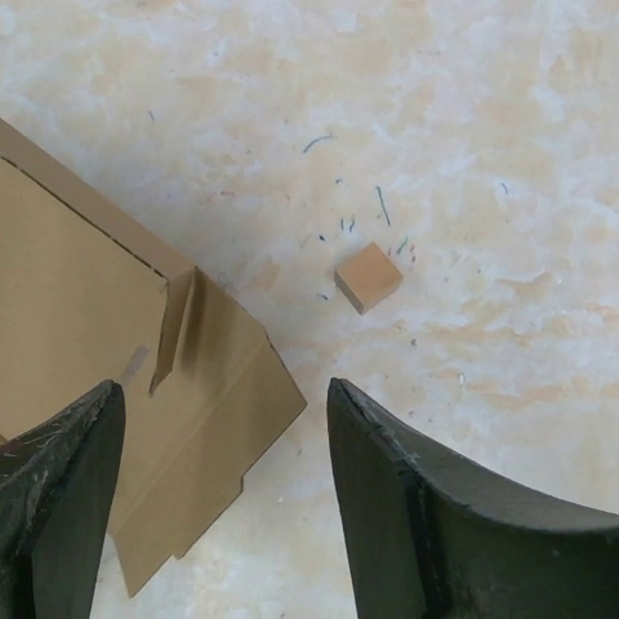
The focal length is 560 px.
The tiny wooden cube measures 2.8cm across.
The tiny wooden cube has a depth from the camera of 28.2cm.
